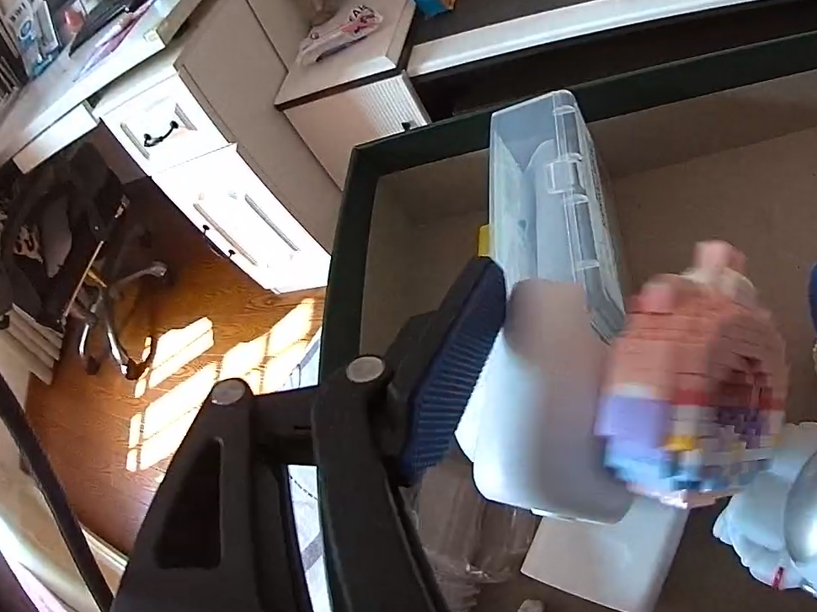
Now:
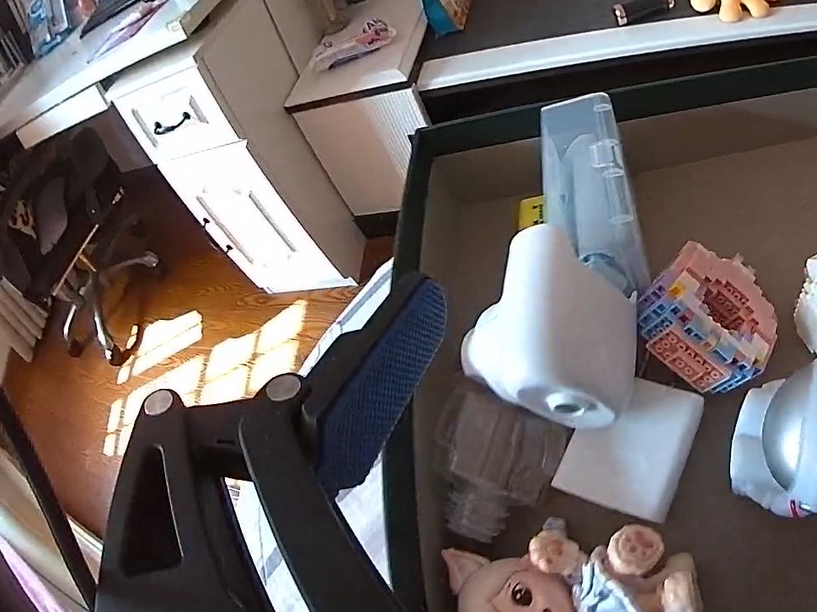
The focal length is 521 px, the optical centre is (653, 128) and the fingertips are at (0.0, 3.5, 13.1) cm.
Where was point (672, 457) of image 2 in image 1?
[660, 545]
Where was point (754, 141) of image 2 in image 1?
[761, 130]
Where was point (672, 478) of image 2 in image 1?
[661, 567]
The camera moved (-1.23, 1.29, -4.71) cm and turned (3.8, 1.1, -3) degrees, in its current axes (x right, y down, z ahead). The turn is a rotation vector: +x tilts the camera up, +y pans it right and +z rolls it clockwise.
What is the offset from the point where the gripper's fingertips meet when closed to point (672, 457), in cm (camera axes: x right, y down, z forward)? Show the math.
Same point in image 1: (660, 545)
Lens distortion: too large to triangulate
Depth ≈ 14.8 cm
Right of the camera ≈ 0.6 cm
Down from the camera ≈ 11.0 cm
Offset = (right, down, depth) - fingertips = (0.6, 11.0, 14.8) - (0.0, 3.5, 13.1) = (0.6, 7.5, 1.7) cm
Would the fingertips close on that exact spot? no
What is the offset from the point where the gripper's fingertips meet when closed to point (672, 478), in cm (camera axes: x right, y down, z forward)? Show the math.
Same point in image 1: (661, 567)
Lens distortion: too large to triangulate
Depth ≈ 14.3 cm
Right of the camera ≈ 0.6 cm
Down from the camera ≈ 11.5 cm
Offset = (right, down, depth) - fingertips = (0.6, 11.5, 14.3) - (0.0, 3.5, 13.1) = (0.6, 8.0, 1.2) cm
Would the fingertips close on that exact spot? no
